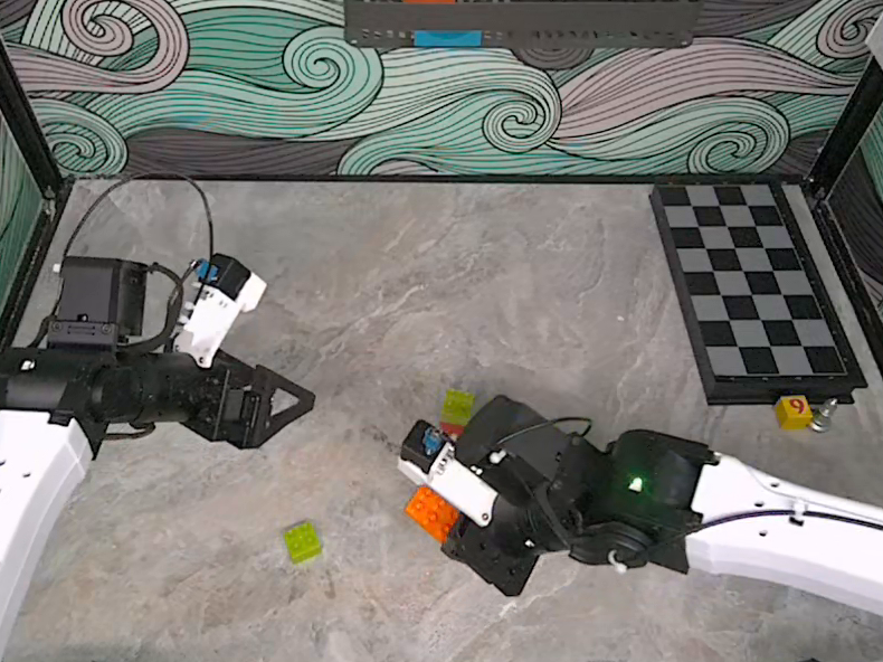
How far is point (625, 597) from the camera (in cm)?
84.6
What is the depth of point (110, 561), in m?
0.871
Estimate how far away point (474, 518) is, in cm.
65.7
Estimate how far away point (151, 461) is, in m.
0.950
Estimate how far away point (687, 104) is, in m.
1.182
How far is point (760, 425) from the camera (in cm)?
97.9
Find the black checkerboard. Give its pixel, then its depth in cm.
(755, 286), 105.9 cm
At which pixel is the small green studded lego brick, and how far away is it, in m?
(302, 541), 0.869 m
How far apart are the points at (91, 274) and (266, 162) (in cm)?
65.8
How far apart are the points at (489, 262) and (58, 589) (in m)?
0.656
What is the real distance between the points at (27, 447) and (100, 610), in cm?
43.5
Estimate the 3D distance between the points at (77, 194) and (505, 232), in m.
0.640
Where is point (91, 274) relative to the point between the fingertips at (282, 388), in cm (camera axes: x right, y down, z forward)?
-11.8, -11.2, -15.7
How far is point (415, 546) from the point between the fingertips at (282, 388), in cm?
26.2
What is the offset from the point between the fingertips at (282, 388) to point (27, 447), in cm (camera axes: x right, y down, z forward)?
-11.8, -0.9, -26.1
